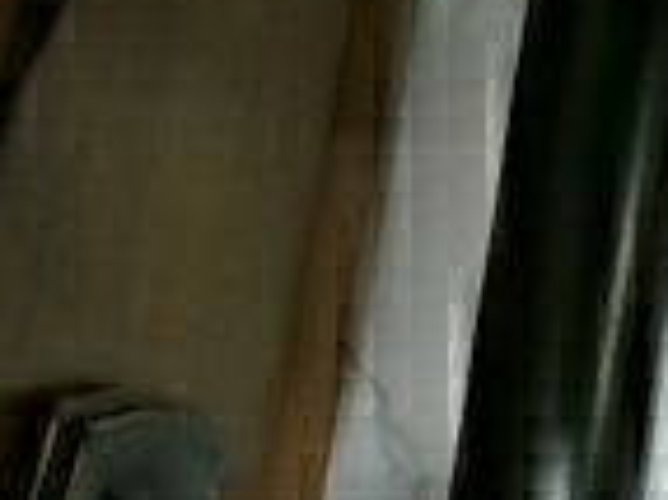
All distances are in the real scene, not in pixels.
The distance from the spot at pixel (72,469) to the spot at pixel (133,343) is 2.0 centimeters.
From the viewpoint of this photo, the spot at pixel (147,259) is 15.5 centimeters away.
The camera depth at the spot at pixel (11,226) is 12.9 centimeters.
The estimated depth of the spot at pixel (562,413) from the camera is 13.8 centimeters.
